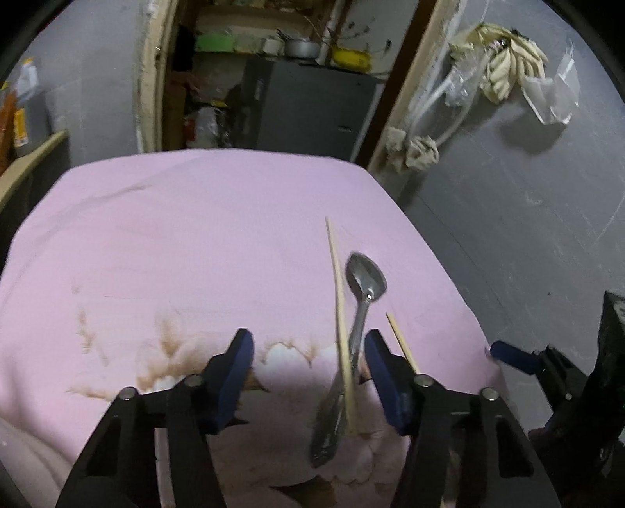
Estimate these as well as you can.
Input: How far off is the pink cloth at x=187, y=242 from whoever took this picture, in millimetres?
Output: 159 mm.
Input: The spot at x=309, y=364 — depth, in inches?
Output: 5.2 in.
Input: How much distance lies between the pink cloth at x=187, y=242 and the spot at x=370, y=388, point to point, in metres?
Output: 0.159 m.
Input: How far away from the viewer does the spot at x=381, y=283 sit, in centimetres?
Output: 18.8 cm.
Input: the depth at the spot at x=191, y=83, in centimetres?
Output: 99.3 cm.
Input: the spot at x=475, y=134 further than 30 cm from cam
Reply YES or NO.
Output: YES.
